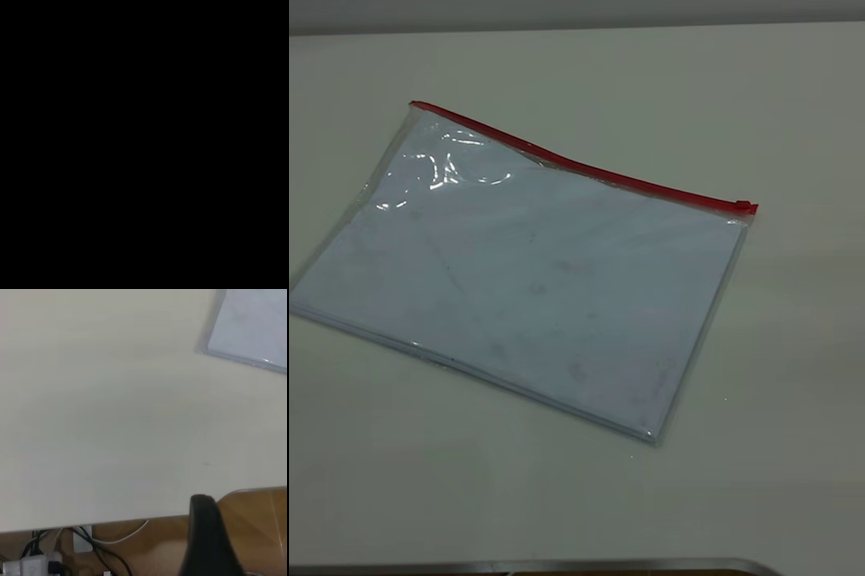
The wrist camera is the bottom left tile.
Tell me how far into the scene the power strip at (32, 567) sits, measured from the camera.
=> It's 1083 millimetres away.
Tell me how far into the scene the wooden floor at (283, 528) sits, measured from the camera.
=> It's 1201 millimetres away.
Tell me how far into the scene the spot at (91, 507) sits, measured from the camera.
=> It's 455 millimetres away.
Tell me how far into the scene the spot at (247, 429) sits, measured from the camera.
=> It's 486 millimetres away.
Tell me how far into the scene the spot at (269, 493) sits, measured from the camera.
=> It's 1241 millimetres away.
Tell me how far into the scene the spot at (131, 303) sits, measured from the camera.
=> It's 550 millimetres away.
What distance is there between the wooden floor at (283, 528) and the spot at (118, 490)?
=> Around 916 millimetres, point to point.
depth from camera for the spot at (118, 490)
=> The depth is 461 millimetres.
